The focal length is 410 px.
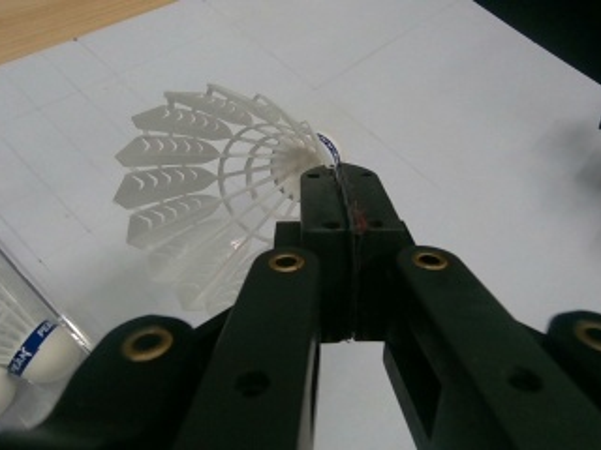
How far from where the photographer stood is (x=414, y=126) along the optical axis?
0.35m

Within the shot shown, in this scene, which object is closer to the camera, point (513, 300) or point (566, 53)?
point (513, 300)

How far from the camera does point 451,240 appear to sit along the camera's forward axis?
0.30 metres

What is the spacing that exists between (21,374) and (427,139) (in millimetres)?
317

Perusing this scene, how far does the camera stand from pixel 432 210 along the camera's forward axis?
309mm

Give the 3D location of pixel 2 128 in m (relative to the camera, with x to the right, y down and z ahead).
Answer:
(-0.196, -0.064, 0.273)

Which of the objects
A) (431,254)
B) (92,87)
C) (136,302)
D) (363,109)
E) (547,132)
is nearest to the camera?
(431,254)

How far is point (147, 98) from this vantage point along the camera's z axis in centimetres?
30.9

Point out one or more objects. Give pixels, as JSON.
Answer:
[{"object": "white shuttlecock", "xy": [226, 177]}]

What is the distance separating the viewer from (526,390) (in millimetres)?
53

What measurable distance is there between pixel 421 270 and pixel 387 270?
0.036 feet

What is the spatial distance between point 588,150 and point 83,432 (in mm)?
460

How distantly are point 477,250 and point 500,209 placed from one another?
0.165ft

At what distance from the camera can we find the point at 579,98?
0.42m

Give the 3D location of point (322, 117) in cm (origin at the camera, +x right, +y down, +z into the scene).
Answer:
(1.8, -8.9, 33.6)

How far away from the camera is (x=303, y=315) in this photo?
0.07 m

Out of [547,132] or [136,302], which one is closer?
[136,302]

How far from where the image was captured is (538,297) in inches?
11.32
